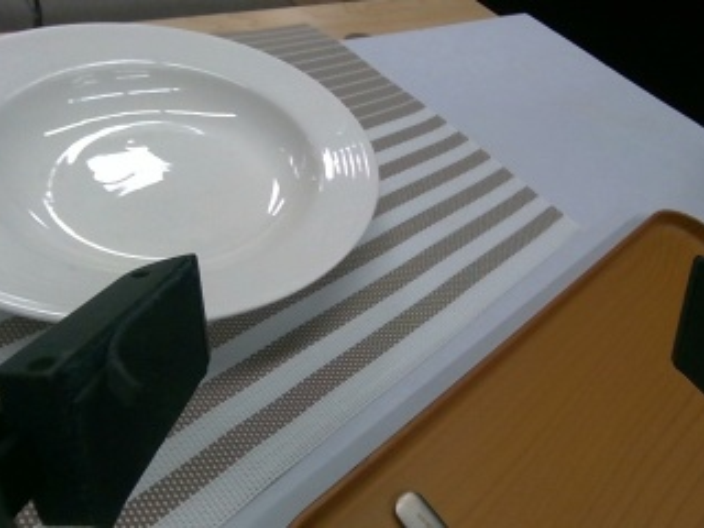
Can you see whether point column 438, row 69 or point column 366, row 238 is farther from the camera? Point column 438, row 69
Of point column 111, row 73 and point column 405, row 456, which sits deeper in the scene? Point column 111, row 73
What's the z-distance of point column 214, row 95 from the camera? A rough figure will do. Say it as you would aloud. Two hundred ninety-four millimetres
Report the depth difference of point column 540, row 287 with respect to point column 408, row 445. A rough figure will do. Say it as you would aloud. Eighty-two millimetres
what's the real distance point column 408, row 445 to point column 438, row 69
A rough figure will do. Say it as you would aloud. Three hundred forty-nine millimetres
